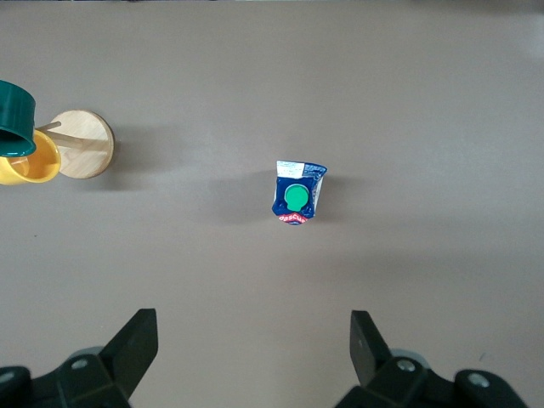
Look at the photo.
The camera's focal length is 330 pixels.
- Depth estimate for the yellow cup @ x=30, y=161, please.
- Roughly 492 millimetres from the viewpoint.
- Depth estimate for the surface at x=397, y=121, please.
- Roughly 618 millimetres from the viewpoint.
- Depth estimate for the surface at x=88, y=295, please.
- Roughly 656 millimetres from the viewpoint.
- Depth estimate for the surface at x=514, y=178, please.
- Roughly 617 millimetres from the viewpoint.
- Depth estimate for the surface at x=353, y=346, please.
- Roughly 148 millimetres from the viewpoint.
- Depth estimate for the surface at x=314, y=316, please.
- Roughly 645 millimetres from the viewpoint.
